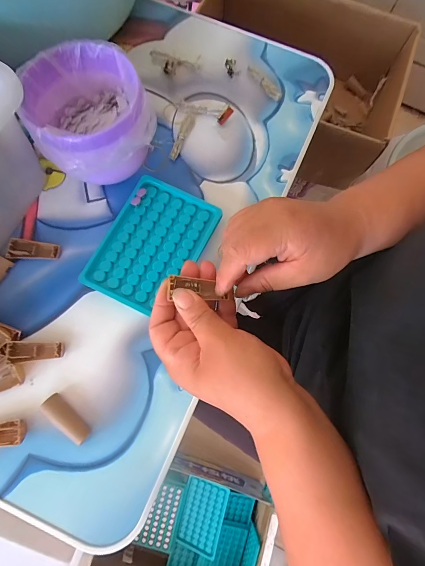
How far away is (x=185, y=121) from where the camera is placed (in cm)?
36.4

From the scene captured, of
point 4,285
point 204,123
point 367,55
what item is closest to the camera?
point 4,285

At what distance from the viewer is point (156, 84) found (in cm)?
37.8

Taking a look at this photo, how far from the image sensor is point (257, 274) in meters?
0.247

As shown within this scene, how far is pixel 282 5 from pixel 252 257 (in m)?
0.664

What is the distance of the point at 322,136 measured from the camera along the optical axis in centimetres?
52.0

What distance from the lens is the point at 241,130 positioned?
36.6 cm

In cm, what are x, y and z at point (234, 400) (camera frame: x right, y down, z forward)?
(1.5, 7.8, 20.2)

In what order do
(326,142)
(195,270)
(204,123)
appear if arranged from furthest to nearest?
(326,142), (204,123), (195,270)

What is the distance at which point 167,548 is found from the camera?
25.16 inches

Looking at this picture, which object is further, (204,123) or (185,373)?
(204,123)

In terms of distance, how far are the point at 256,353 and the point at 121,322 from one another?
0.507 ft

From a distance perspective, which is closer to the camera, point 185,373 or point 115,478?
point 185,373

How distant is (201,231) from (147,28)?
0.297 metres

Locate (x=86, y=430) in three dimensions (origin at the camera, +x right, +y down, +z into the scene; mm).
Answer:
(-113, 133, 275)

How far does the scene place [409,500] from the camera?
0.529 feet

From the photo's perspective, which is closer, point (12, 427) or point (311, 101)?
point (12, 427)

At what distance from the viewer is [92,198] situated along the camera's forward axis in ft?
1.104

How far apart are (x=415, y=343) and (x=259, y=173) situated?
242mm

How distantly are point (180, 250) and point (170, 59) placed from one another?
253 mm

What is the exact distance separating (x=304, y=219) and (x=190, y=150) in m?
0.196

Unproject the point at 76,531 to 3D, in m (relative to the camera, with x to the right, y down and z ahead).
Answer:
(-0.115, 0.210, 0.258)

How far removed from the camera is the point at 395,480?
17.2 centimetres
